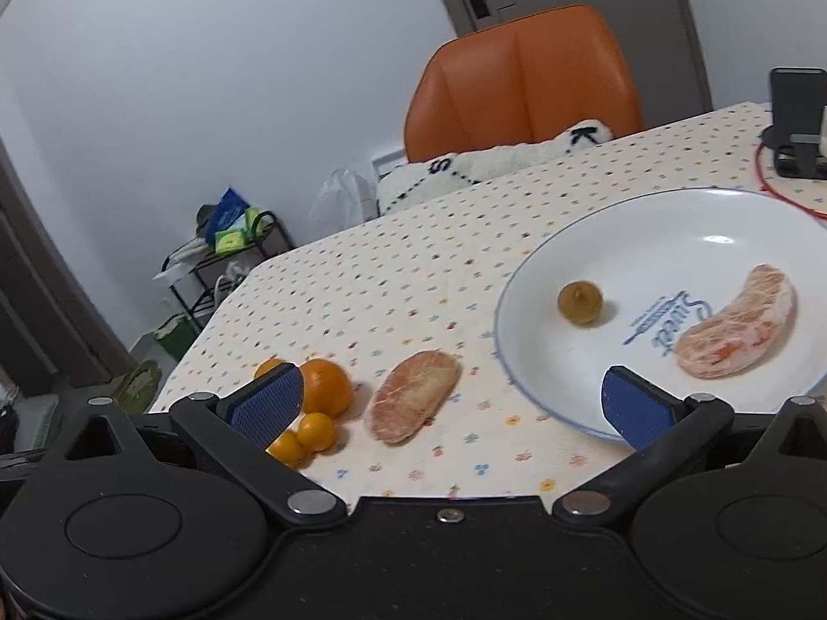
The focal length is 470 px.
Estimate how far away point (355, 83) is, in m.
1.687
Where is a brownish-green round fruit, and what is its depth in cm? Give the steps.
Location: (580, 299)
Edges: (566, 317), (597, 286)
Apparent size = sqrt((597 - 566)^2 + (317 - 286)^2) = 44 px
True size: about 2.6 cm
Depth = focal length * true size / apparent size = 470 * 2.6 / 44 = 27.8 cm
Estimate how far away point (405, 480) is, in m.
0.235
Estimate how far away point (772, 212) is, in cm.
24.4
